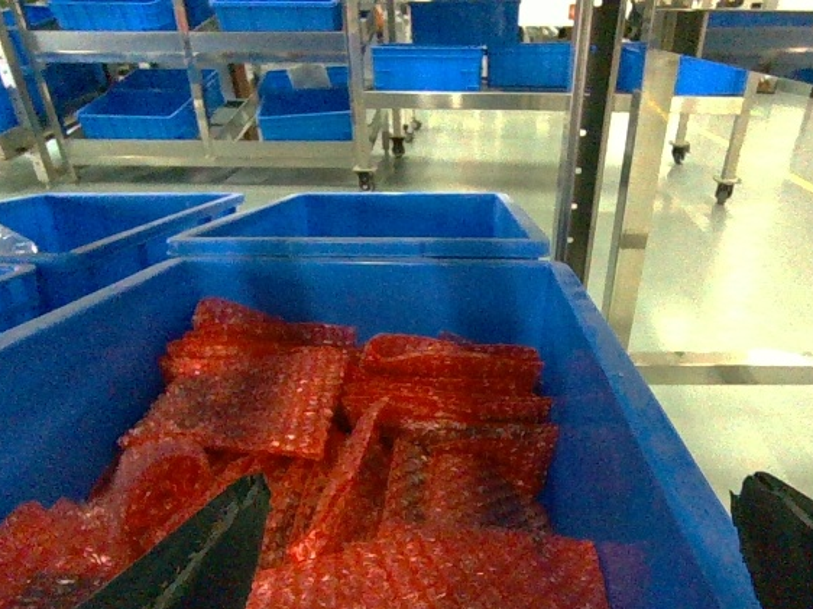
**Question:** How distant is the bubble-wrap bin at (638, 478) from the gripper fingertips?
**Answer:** 14.1 cm

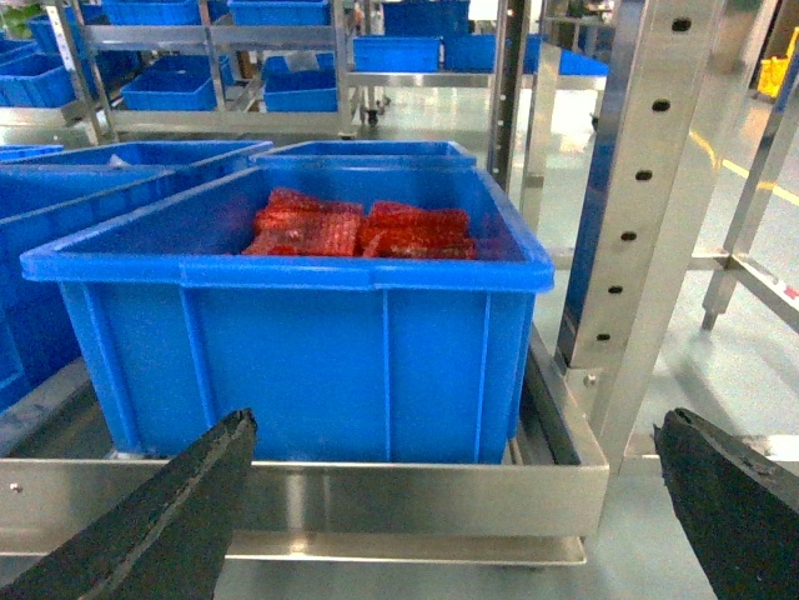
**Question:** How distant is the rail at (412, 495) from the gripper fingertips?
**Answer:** 28.3 cm

